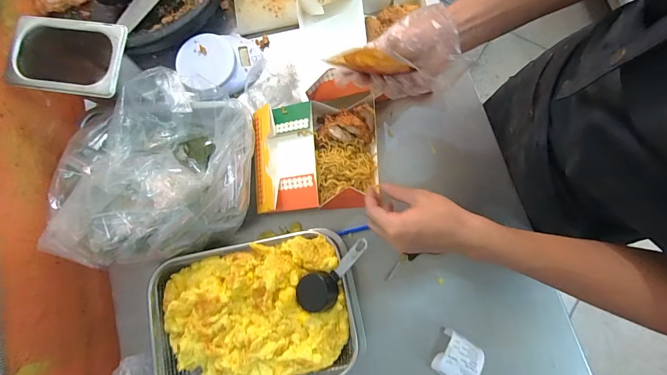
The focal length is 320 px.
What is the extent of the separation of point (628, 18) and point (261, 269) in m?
0.508

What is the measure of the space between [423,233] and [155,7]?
2.031 feet

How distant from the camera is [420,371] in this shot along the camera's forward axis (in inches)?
20.18

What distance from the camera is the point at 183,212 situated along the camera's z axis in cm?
48.3

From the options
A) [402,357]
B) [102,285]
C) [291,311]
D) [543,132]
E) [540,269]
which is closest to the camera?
[540,269]

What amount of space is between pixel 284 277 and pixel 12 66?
503 millimetres

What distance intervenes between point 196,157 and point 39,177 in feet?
0.797

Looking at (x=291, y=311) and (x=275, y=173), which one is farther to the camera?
(x=275, y=173)

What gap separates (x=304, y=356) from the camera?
0.449m

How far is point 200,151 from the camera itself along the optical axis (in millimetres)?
566

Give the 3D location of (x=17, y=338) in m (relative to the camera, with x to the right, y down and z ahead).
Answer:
(-0.429, 0.205, 0.438)

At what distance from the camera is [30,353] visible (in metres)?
0.448

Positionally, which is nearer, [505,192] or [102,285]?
[505,192]

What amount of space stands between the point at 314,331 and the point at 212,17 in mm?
592

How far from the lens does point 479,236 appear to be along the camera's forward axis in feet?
1.129

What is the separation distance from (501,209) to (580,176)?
0.180 metres

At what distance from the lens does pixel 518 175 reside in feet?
1.615

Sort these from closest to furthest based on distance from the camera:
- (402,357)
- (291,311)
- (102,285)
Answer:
(291,311) < (402,357) < (102,285)

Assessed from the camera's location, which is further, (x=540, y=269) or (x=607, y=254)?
(x=540, y=269)

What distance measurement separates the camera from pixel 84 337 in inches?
20.98

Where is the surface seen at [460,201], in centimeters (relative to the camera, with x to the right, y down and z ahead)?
(20.3, 2.2, 51.7)

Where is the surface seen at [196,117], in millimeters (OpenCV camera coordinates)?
(-237, -122, 559)

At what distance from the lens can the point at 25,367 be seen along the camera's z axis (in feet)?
1.427
